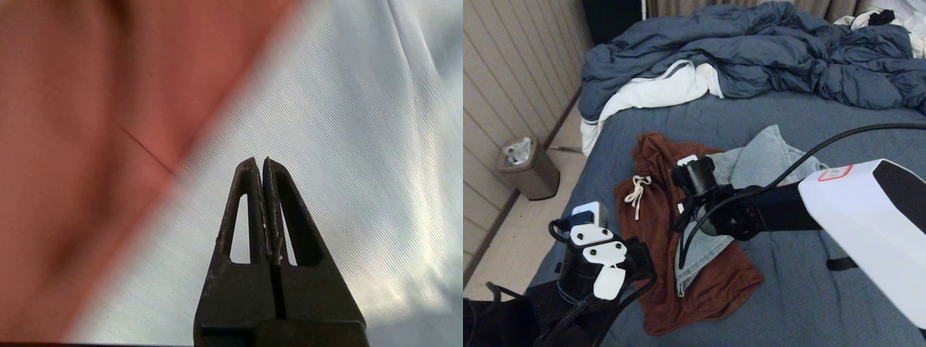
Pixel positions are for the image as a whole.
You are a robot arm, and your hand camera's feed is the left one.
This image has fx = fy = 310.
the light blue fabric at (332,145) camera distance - 16.1 cm
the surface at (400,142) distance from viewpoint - 16.9 cm
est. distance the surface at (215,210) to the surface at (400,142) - 10.8 cm
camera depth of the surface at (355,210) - 17.2 cm
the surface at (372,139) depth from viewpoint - 16.4 cm
